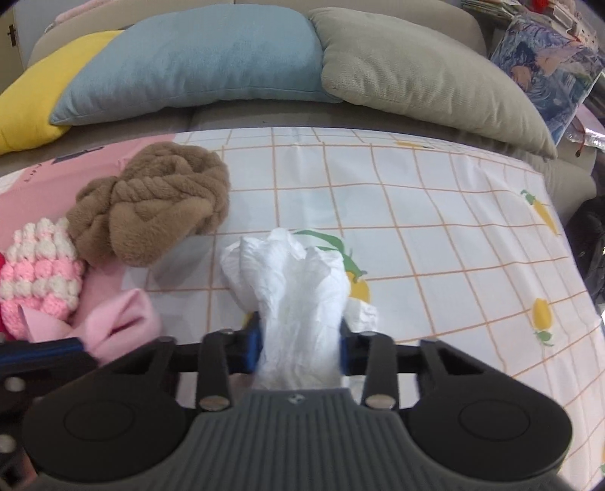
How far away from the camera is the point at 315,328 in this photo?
4.31 inches

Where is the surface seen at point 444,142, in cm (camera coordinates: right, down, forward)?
(19.0, -14.4, 31.2)

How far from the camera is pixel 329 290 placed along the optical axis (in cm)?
11.7

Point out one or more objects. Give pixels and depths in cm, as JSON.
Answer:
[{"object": "crumpled white tissue", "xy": [295, 287], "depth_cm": 12.1}]

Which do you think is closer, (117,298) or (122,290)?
(117,298)

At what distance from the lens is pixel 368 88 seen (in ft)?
0.962

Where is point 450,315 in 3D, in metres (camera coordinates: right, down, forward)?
(0.108, 0.043, 0.176)

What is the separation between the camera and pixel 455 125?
1.086 ft

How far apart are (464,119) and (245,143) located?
0.300 meters

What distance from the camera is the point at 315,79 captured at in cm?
31.6

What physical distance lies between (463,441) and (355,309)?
0.319ft

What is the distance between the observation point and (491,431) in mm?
39

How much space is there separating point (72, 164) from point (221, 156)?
21.5cm

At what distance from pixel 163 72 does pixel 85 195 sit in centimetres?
21.5

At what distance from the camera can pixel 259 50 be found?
29.1cm

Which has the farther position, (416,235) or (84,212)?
(416,235)

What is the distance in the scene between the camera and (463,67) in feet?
0.964

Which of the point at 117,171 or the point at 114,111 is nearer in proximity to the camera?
the point at 117,171
